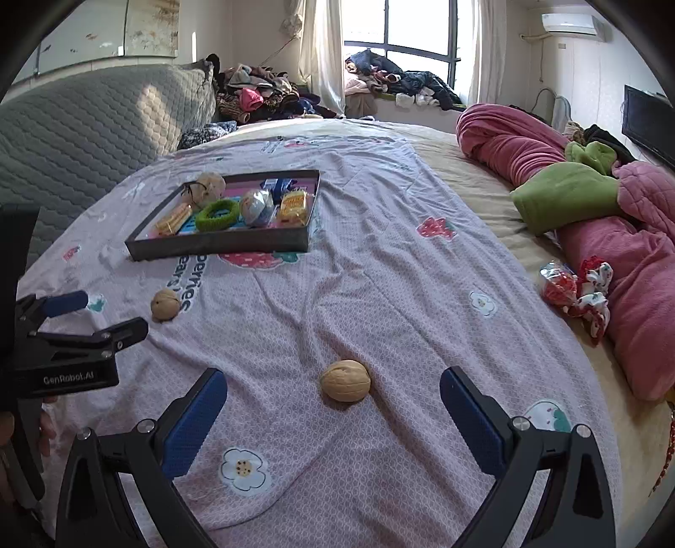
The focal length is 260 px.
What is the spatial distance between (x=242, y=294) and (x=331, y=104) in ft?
7.895

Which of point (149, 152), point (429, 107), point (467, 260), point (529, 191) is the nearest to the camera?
point (467, 260)

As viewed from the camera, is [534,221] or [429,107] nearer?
[534,221]

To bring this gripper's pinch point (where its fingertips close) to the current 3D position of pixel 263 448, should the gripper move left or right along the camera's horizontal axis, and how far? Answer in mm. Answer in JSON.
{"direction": "left", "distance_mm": 48}

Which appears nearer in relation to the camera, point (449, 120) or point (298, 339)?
point (298, 339)

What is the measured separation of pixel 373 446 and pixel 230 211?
39.3 centimetres

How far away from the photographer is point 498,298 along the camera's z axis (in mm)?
242

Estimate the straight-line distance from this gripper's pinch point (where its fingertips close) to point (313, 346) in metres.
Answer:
0.078

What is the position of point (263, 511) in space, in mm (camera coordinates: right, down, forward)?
(-45, 135, 114)

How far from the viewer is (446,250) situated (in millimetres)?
305

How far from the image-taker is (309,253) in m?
0.312

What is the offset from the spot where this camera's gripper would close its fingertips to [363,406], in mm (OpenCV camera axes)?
(19, 42, 41)

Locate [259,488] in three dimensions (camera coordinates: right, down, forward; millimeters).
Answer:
(-48, 123, 125)

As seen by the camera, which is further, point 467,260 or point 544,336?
point 467,260

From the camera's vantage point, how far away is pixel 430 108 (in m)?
2.100

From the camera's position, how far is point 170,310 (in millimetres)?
221

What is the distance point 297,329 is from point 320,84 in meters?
2.535

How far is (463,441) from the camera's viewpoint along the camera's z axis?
0.465 feet

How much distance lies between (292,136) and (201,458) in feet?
3.177

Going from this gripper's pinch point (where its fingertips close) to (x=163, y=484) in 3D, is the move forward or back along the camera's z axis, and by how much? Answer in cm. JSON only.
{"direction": "back", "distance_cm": 8.8}

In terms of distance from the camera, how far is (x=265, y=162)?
573mm

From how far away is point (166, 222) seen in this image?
33.6cm

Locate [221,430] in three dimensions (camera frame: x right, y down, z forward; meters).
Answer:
(-0.079, 0.094, 0.149)

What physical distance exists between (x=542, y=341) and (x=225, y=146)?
40.07 inches

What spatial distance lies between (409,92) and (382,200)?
263.3cm

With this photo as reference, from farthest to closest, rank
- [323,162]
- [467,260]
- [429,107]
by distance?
[429,107] → [323,162] → [467,260]

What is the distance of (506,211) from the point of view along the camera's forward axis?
44.4 centimetres
